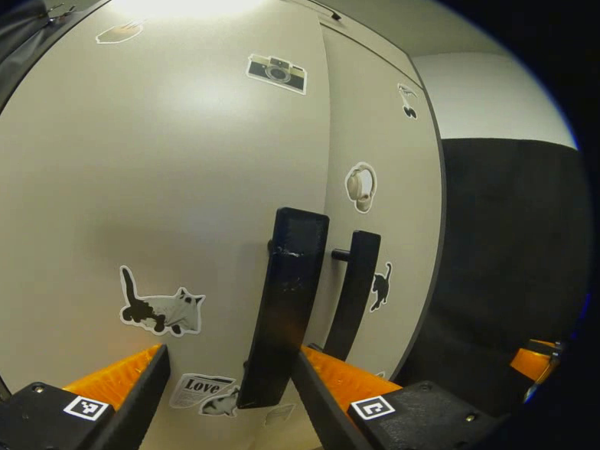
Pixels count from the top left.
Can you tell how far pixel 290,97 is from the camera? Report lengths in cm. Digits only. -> 15.8
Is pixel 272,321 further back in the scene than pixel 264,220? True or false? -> false
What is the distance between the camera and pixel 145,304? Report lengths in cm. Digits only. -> 11.3
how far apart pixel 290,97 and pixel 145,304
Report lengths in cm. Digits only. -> 18.6
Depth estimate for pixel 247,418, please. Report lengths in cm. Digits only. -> 14.8
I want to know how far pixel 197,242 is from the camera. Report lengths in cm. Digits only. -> 12.9
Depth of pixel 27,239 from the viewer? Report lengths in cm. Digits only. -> 7.4
